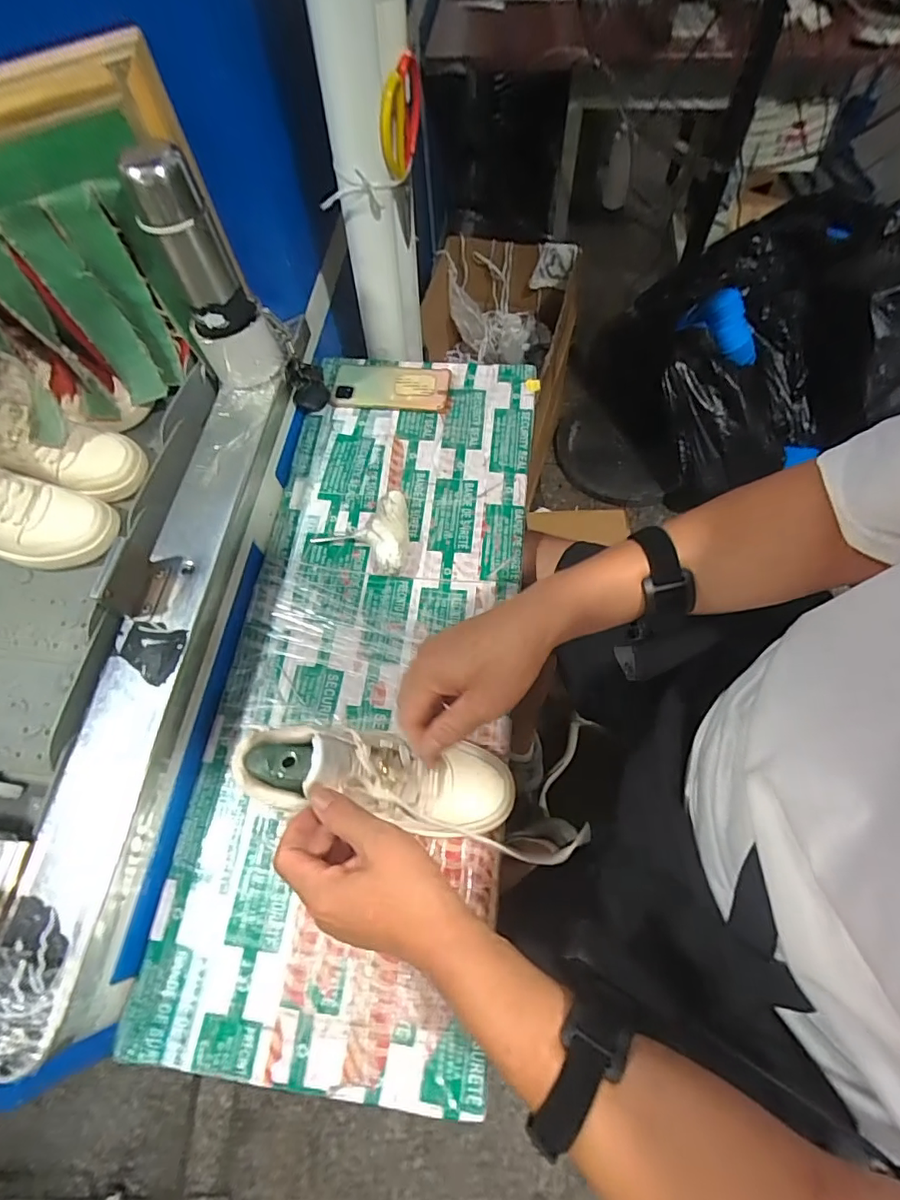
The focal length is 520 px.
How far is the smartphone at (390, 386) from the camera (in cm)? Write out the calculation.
Edge pixels: (334, 383), (449, 389)
Actual size parallel to the image plane ≈ 16.5 cm
Apparent size = √((449 − 334)² + (389 − 383)²) = 115 px
Depth = focal length × actual size / apparent size = 520 × 16.5 / 115 = 74.6 cm
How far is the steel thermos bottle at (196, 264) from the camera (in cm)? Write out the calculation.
Edge pixels: (132, 147), (264, 386)
Actual size parallel to the image plane ≈ 30.2 cm
Apparent size = √((264 − 132)² + (386 − 147)²) = 273 px
Depth = focal length × actual size / apparent size = 520 × 30.2 / 273 = 57.5 cm
